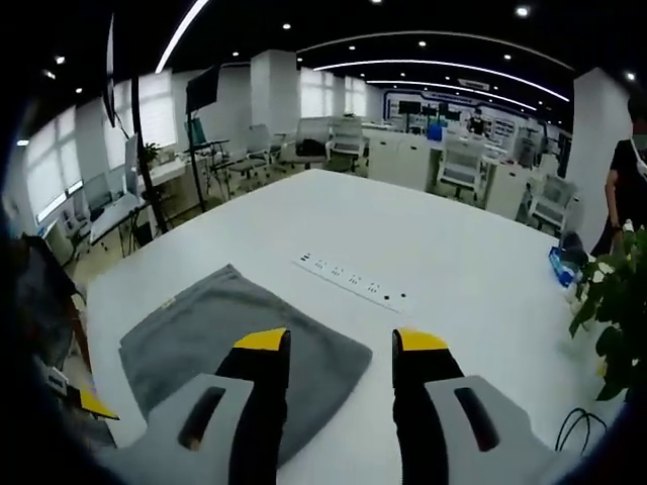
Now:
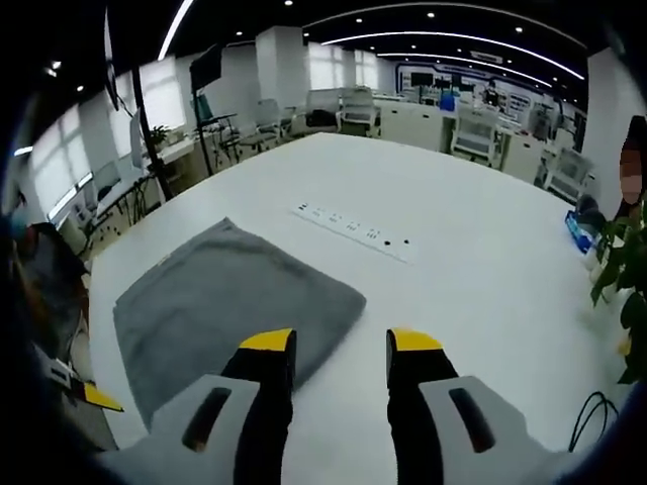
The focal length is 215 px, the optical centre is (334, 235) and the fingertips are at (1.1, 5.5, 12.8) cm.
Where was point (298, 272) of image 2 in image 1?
[310, 328]
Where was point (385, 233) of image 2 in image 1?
[384, 288]
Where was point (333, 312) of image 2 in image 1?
[342, 366]
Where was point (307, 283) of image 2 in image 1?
[318, 339]
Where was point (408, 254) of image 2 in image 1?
[406, 307]
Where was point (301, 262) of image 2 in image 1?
[312, 318]
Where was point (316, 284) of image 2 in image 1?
[327, 340]
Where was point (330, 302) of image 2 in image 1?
[340, 357]
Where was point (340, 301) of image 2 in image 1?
[349, 356]
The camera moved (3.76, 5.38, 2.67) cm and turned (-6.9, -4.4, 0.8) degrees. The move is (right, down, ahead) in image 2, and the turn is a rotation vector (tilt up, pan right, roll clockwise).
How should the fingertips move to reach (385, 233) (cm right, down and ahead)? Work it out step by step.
Match in image 1: (384, 288)
Lens distortion: too large to triangulate
Depth by eye ≈ 36.7 cm
Right of the camera ≈ 8.9 cm
Down from the camera ≈ -0.2 cm
From the fingertips = (right, down, depth) - fingertips = (8.9, -0.2, 36.7) - (1.1, 5.5, 12.8) = (7.8, -5.7, 23.9) cm
Is that point where the fingertips would close? no
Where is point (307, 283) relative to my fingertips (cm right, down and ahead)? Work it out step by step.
Match in image 1: (318, 339)
Lens distortion: small
Corrected for the turn = (318, 339) rotated by (6.9, 4.4, -0.8) degrees = (336, 309)
Parallax in x = 336 - 307 = 29 px
Pixels from centre = 336 - 334 = 2 px
Depth = (focal length * move right - pixels from centre * move ahead) / parallax = (215 * 3.76 - 2 * 2.67) / 29 = (808.4 - 5.34) / 29 = 803.06 / 29 = 27.7 cm
Right of the camera ≈ -3.6 cm
Down from the camera ≈ 6.4 cm
From the fingertips = (right, down, depth) - fingertips = (-3.6, 6.4, 27.7) - (1.1, 5.5, 12.8) = (-4.7, 0.9, 14.9) cm
Is that point where the fingertips would close? no
